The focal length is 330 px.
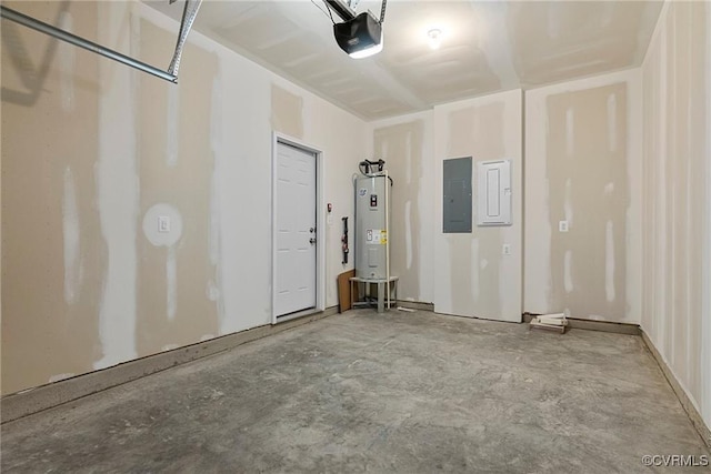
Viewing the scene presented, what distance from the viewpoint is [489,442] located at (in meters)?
1.80

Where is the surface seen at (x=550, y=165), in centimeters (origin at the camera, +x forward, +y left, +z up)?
(430, -252, 92)

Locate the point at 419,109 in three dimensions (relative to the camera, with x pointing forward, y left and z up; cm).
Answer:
(520, -100, 199)

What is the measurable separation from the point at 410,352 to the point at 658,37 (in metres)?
3.64

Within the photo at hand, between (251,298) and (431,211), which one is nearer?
(251,298)

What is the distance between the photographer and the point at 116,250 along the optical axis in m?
2.54

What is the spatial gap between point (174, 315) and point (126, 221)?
905 millimetres

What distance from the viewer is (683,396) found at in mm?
2152

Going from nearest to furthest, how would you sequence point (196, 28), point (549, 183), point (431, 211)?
point (196, 28), point (549, 183), point (431, 211)

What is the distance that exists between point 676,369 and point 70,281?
168 inches

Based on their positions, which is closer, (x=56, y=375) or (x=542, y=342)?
(x=56, y=375)

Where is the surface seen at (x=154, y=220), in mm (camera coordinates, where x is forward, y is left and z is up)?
(2795, 1681, 140)

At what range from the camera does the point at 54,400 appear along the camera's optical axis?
2.21 metres

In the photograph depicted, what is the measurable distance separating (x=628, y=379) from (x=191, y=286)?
374 centimetres

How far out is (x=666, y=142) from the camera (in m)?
2.72

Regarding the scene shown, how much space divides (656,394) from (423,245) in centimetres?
322

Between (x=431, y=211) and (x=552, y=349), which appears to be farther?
(x=431, y=211)

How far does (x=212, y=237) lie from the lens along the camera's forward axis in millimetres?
3266

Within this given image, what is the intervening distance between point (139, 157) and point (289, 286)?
2.25 m

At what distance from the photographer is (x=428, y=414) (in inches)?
82.2

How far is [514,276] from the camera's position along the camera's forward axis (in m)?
4.41

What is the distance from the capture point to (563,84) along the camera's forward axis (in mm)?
4223

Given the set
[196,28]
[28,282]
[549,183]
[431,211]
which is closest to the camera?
[28,282]
